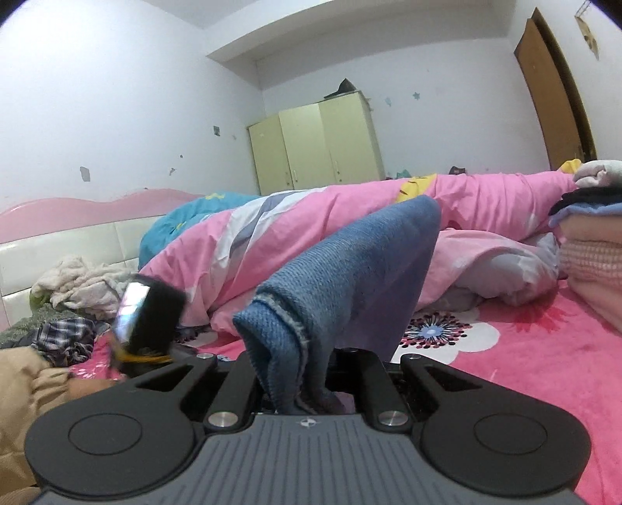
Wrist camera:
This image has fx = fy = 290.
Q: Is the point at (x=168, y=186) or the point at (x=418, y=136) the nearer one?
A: The point at (x=168, y=186)
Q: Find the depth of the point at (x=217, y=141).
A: ~202 centimeters
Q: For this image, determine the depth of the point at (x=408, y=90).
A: ~218 centimeters
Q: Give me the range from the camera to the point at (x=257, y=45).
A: ~196 centimeters
